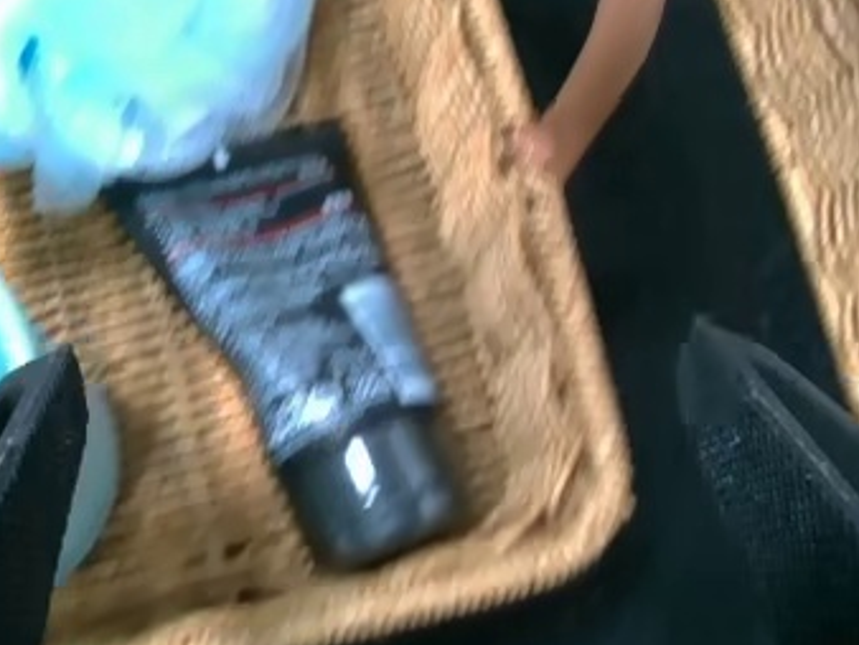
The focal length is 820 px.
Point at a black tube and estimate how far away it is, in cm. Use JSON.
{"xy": [290, 331], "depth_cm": 21.4}
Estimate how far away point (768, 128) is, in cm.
27.7
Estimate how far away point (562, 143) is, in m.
0.193
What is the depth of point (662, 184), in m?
0.277
